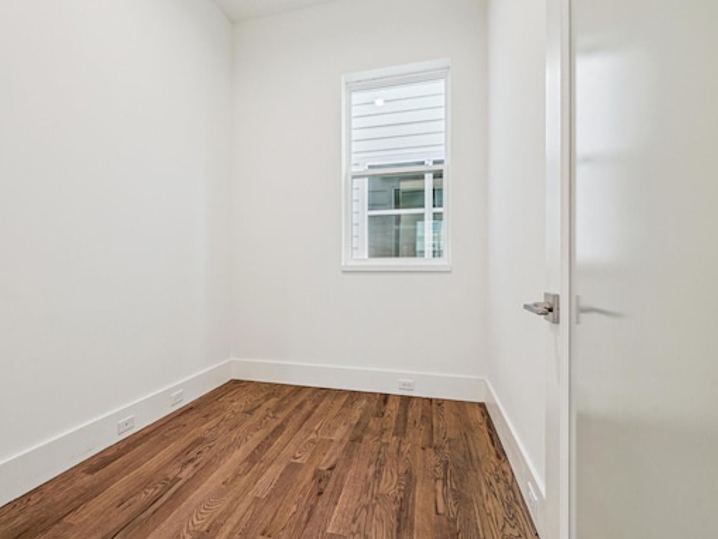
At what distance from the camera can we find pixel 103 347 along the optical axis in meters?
1.86

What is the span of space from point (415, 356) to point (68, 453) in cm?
219

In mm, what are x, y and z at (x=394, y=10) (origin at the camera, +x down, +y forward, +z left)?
(-2039, 2819, -265)

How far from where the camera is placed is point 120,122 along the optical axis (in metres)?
1.98

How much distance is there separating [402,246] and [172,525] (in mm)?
2277

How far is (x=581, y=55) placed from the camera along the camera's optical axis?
781 millimetres

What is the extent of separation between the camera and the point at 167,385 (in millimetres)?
2315

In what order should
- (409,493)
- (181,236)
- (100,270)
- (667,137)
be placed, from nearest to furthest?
1. (667,137)
2. (409,493)
3. (100,270)
4. (181,236)

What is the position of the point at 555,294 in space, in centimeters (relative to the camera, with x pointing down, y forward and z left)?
(6, 90, -47)

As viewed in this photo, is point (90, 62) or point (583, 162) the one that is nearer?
point (583, 162)

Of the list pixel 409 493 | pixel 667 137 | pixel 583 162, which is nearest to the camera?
pixel 667 137

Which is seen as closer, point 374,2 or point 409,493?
point 409,493

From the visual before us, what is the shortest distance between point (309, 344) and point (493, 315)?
1444 millimetres

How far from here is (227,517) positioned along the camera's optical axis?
4.40ft

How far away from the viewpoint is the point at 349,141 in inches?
118

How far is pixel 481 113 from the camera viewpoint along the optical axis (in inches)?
106

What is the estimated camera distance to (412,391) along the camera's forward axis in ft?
9.03

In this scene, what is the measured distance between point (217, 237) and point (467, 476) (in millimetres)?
2446

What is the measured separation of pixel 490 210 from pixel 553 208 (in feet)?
5.69

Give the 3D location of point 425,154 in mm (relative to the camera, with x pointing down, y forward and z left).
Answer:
(-927, 2908, -521)

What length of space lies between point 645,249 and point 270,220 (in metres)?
2.78

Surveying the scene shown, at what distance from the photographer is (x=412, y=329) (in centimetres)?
280

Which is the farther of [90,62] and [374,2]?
[374,2]
